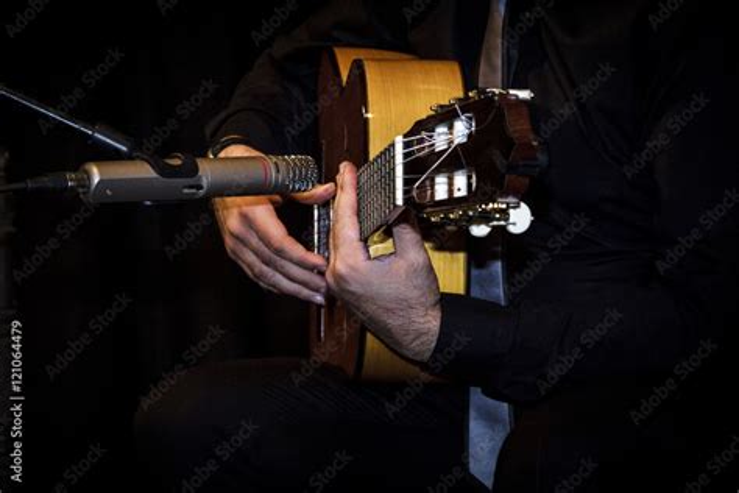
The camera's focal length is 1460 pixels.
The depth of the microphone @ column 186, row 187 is 128.3 cm.
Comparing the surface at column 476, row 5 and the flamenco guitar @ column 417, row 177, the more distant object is the surface at column 476, row 5.
